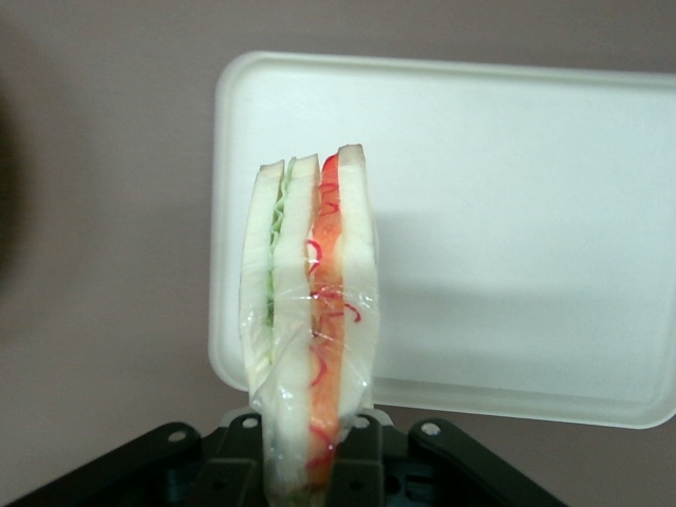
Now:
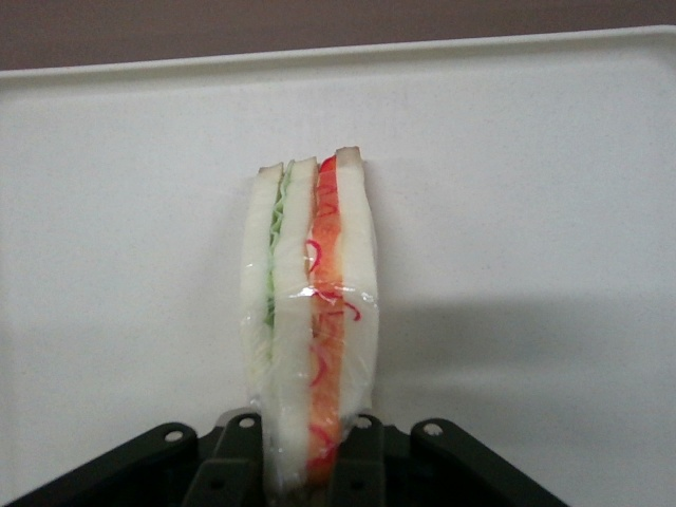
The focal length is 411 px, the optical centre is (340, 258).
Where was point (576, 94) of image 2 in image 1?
[641, 114]
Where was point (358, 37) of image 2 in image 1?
[506, 57]
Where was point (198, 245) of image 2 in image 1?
[379, 183]
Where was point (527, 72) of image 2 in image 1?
[612, 95]
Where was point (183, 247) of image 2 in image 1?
[369, 183]
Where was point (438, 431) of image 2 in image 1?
on the gripper
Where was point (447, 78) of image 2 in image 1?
[559, 93]
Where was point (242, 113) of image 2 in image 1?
[421, 99]
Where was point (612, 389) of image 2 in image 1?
[626, 304]
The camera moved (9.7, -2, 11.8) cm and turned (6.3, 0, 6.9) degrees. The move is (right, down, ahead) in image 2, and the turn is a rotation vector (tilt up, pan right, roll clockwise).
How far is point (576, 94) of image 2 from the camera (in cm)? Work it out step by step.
In image 1: (641, 114)
Lens distortion: small
Corrected for the turn = (641, 114) rotated by (-6.3, 0, -6.9) degrees = (614, 130)
Parallax in x = 614 − 576 = 38 px
Pixels from centre = 614 − 340 = 274 px
Depth = (focal length × move right − pixels from centre × move ahead) ÷ parallax = (411 × 9.7 − 274 × 11.8) ÷ 38 = (3986.7 − 3233.2) ÷ 38 = 753.5 ÷ 38 = 19.8 cm
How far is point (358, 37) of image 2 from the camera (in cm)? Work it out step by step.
In image 1: (506, 57)
Lens distortion: small
Corrected for the turn = (506, 57) rotated by (-6.3, 0, -6.9) degrees = (477, 93)
Parallax in x = 477 − 358 = 119 px
Pixels from centre = 477 − 340 = 137 px
Depth = (focal length × move right − pixels from centre × move ahead) ÷ parallax = (411 × 9.7 − 137 × 11.8) ÷ 119 = (3986.7 − 1616.6) ÷ 119 = 2370.1 ÷ 119 = 19.9 cm
